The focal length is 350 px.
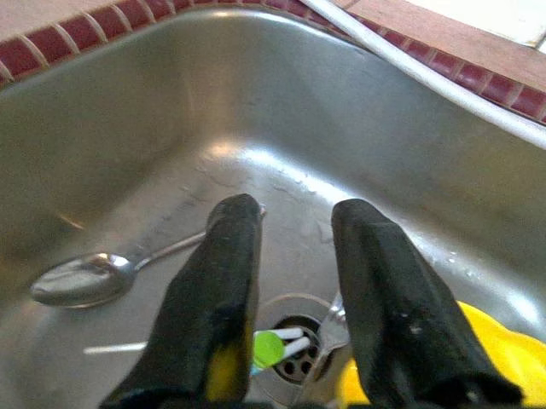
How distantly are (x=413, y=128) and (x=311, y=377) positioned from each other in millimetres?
199

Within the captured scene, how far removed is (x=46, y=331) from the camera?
0.789ft

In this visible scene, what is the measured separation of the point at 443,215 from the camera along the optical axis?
0.272 metres

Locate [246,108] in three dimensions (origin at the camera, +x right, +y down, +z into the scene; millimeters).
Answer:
(-23, -79, 296)

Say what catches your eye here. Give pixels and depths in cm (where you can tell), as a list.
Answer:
- spoon (94, 276): 25.7 cm
- green-and-white utensil (269, 344)

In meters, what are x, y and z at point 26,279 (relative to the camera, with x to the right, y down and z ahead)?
(-0.169, 0.056, 0.231)

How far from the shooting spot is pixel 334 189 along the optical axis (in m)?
0.316

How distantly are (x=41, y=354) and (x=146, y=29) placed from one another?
0.236 meters

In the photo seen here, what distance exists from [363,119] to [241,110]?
0.346ft

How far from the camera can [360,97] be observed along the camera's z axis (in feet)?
0.814

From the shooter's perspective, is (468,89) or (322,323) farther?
(322,323)

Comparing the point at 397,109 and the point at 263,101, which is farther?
the point at 263,101

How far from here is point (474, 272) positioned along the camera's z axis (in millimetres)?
282

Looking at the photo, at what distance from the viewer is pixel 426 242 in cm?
29.2

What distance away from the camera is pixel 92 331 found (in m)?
0.246

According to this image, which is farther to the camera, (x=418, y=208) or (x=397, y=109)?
(x=418, y=208)

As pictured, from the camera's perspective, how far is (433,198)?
0.875ft

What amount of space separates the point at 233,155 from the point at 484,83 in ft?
0.683
